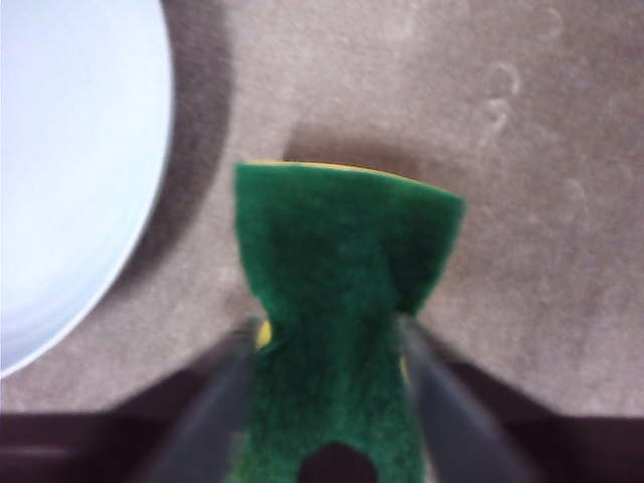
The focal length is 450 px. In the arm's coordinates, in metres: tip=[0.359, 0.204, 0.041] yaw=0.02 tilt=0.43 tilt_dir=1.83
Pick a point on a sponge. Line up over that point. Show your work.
Sponge: at (345, 246)
Going straight down, the gripper lands at: (329, 327)
Offset right in the image ≈ 0.004 m
Offset up in the image ≈ 0.024 m
Image right, in the arm's axes = (cos(yaw), sin(yaw)) = (cos(0.02), sin(0.02)) = (1.000, 0.020)
Image up, in the arm's axes = (-sin(yaw), cos(yaw)) = (-0.020, 1.000)
Move = offset right * image right + offset up * image up = 0.004 * (1.000, 0.020) + 0.024 * (-0.020, 1.000) = (0.004, 0.024) m
New position = tip + move = (0.359, 0.204) + (0.004, 0.024) = (0.363, 0.228) m
Length of the move = sqrt(0.004^2 + 0.024^2) = 0.024 m
Lined up to begin with (within 0.02 m)? 0.024 >= 0.02, so no
